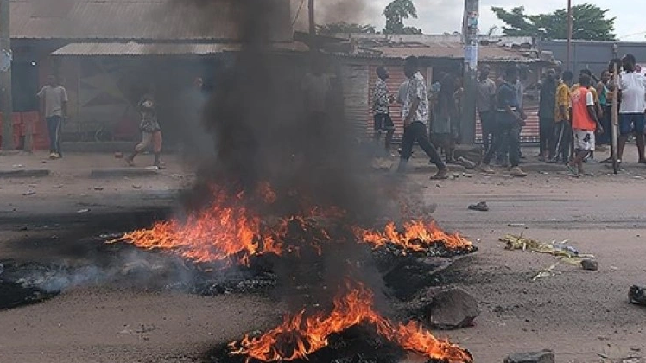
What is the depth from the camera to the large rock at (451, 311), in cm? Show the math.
Edge pixels: (429, 312), (479, 312)
Actual span parallel to the image plane ≈ 32.2 cm
Span in pixels = 479 - 429 = 50 px
Focal length ≈ 750 px
Distance from the camera = focal length * actual span / span in pixels = 750 * 32.2 / 50 = 483.0 cm
